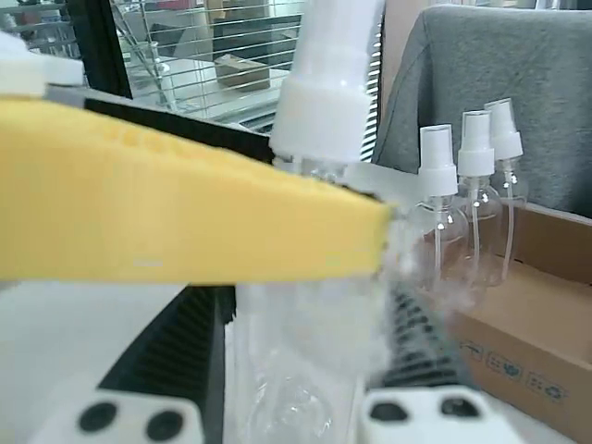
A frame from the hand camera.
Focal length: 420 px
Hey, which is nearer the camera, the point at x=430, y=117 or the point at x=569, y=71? The point at x=569, y=71.
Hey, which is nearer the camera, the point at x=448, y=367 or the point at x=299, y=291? The point at x=448, y=367.
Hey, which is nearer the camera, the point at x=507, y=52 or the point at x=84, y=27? The point at x=507, y=52.
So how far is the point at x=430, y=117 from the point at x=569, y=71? Approximately 16.3 cm.
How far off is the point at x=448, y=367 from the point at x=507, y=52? Approximately 46.2 cm.
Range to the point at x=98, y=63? Approximately 63.0 cm.
